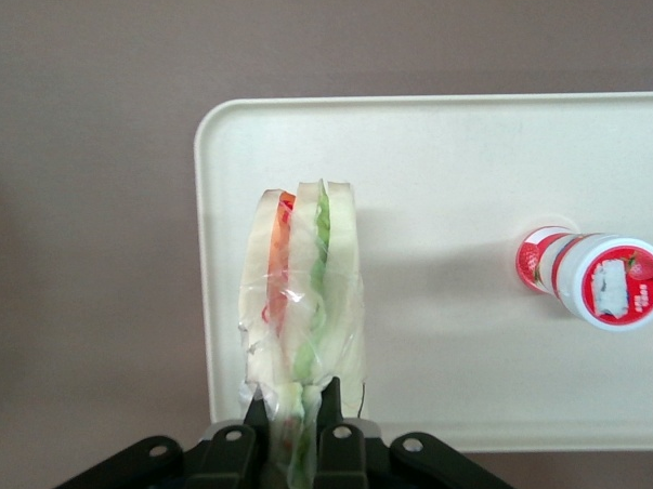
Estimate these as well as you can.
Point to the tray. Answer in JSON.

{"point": [452, 186]}

